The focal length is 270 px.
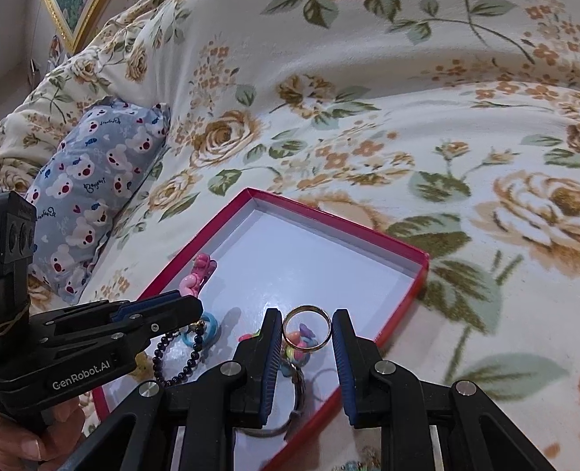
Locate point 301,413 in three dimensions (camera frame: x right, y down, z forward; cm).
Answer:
(0.6, 11.3, 14.7)

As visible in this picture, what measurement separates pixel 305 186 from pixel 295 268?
0.132 m

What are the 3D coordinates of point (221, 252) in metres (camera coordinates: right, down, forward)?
(-0.074, 0.019, 0.289)

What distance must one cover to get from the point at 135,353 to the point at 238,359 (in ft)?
0.235

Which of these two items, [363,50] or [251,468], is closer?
[251,468]

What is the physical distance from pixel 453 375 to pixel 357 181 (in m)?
0.218

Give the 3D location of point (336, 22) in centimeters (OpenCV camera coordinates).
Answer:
(6.8, -33.9, 33.0)

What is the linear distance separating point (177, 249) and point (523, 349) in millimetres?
378

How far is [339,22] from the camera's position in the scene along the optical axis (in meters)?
0.329

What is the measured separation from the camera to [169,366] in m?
0.215

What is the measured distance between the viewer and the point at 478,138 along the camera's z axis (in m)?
0.240

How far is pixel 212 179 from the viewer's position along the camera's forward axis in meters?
0.467

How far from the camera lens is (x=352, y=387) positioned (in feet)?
0.233

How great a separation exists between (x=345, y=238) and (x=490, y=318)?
0.435 ft

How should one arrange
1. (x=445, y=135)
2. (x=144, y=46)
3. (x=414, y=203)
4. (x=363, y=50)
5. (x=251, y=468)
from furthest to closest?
(x=144, y=46) → (x=363, y=50) → (x=445, y=135) → (x=414, y=203) → (x=251, y=468)

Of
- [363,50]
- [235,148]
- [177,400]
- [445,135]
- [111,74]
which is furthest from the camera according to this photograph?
[111,74]

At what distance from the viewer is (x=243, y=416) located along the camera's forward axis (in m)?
0.063

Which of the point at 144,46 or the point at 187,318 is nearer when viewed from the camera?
the point at 187,318

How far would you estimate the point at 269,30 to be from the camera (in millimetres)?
378

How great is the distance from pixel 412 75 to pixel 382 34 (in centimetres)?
8.0

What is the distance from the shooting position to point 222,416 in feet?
0.190

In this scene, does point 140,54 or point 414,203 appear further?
point 140,54

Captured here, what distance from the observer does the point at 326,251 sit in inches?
9.20
